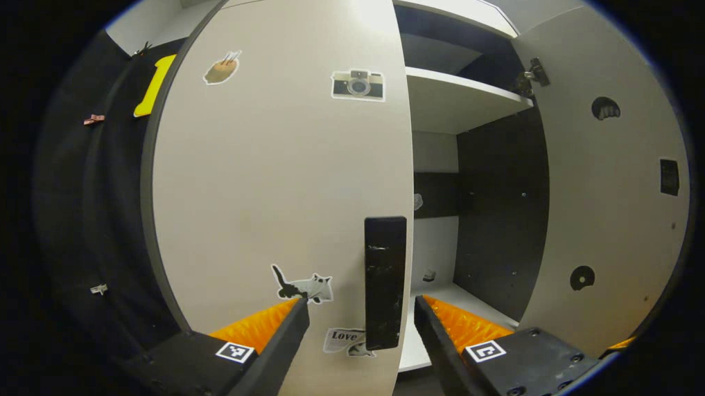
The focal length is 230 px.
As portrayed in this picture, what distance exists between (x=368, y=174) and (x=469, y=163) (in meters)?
0.385

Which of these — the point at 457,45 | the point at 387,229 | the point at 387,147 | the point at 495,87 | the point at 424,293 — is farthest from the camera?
the point at 424,293

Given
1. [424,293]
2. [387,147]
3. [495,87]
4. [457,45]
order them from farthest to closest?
[424,293] > [457,45] > [495,87] > [387,147]

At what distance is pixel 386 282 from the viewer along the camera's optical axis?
150 mm

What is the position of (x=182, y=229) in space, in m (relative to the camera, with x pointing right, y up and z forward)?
(-0.159, -0.033, 0.161)

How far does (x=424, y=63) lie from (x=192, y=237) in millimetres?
562

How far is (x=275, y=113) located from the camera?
171 mm

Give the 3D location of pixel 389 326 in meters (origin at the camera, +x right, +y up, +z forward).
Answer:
(0.030, -0.122, 0.155)

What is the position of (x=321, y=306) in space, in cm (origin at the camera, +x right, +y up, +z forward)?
(-2.9, -11.3, 18.1)

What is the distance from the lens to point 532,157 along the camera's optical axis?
26.7 centimetres

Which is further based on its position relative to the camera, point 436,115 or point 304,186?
point 436,115

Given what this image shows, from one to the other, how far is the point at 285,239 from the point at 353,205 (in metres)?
0.065

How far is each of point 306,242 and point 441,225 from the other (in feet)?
1.436

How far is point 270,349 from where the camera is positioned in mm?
78

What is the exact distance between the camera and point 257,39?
16.5cm

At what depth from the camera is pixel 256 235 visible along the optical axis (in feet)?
0.563

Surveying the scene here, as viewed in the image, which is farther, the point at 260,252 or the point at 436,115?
the point at 436,115

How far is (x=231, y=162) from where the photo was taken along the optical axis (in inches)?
6.58

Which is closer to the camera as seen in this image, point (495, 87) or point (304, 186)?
point (304, 186)

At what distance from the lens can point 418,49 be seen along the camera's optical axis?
13.60 inches

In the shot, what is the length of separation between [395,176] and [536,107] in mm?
298

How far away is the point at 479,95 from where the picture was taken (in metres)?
0.260
